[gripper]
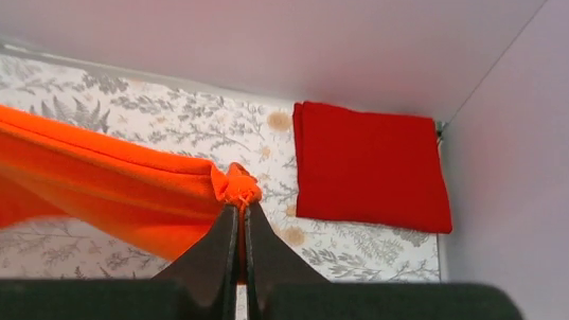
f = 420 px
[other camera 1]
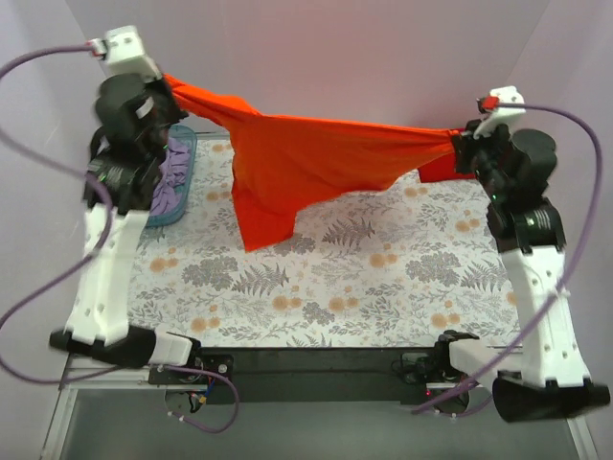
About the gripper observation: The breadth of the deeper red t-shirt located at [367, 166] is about 22 centimeters.
